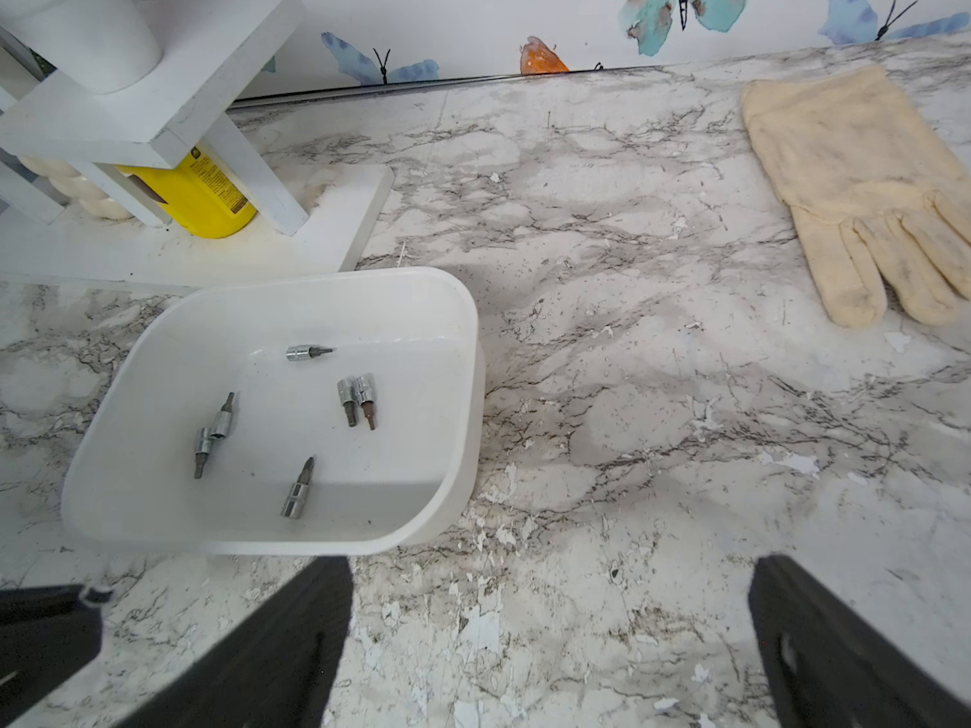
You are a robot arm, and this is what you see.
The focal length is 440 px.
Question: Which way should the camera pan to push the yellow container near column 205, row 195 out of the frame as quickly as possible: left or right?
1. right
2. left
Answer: 1

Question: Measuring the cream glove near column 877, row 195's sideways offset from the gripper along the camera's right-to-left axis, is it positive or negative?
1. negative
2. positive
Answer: 1

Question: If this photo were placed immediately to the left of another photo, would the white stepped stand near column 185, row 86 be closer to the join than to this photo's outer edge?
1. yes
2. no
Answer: 2

